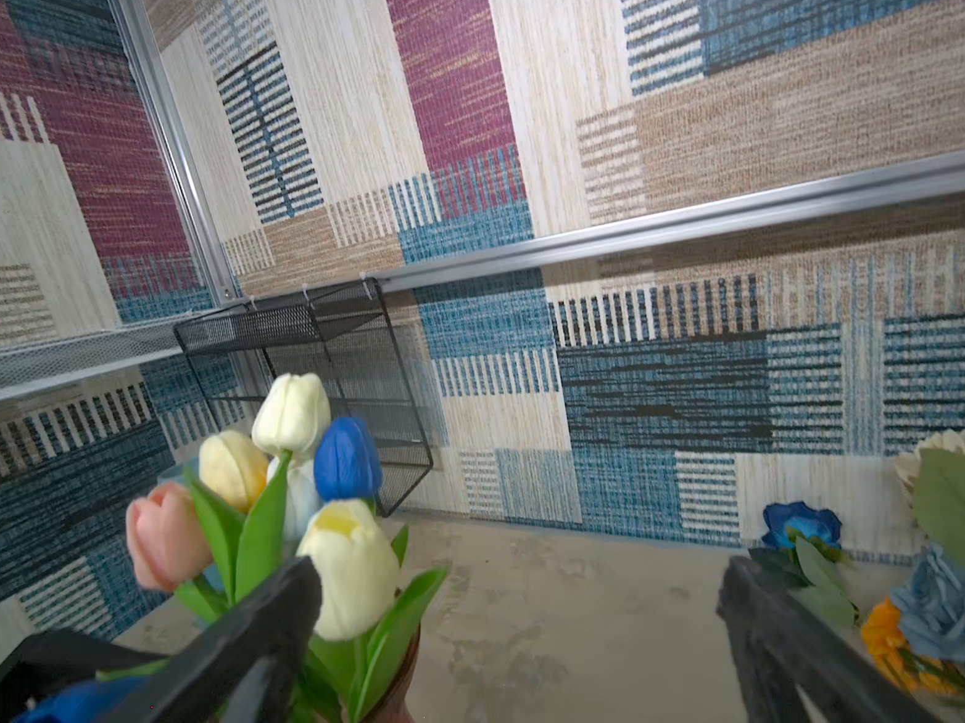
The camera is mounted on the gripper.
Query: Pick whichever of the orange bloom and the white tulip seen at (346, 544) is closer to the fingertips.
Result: The white tulip.
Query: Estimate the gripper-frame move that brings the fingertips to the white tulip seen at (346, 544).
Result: Left 2.1 inches, then down 1.0 inches, then forward 1.3 inches.
